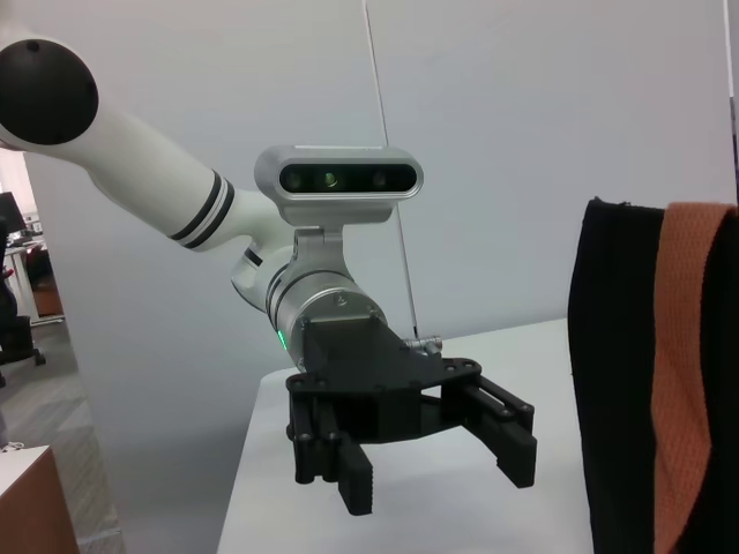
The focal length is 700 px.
1. Say the depth of the point at <614, 152>.
32.5 inches.
2. How far off is the point at <301, 92> from the point at <614, 152>?
14.6 inches.
3. Report the depth value at the point at <228, 251>.
31.6 inches.
4. The point at <16, 443> and the point at <667, 199>: which is further from the camera?
The point at <16, 443>.
5. Need depth of the point at <301, 92> from the camera.
30.7 inches.
6. i need the depth for the point at <90, 461>
89.5 inches.
7. What's the straight distance from the point at <90, 461> over to the point at <667, 199>?
80.0 inches.
8. Tell me the distance from the viewpoint to the point at <453, 112>.
31.5 inches.
